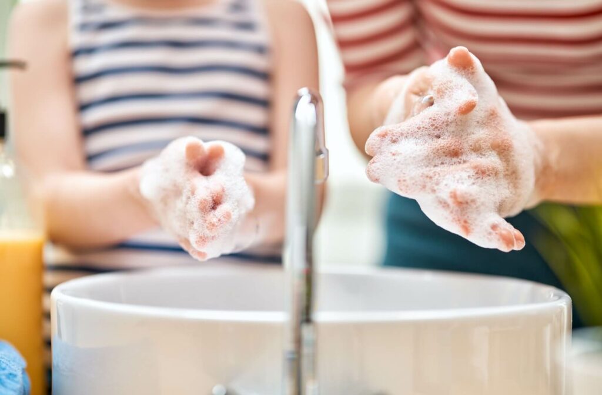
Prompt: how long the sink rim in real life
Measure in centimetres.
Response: approx. 40.0 cm

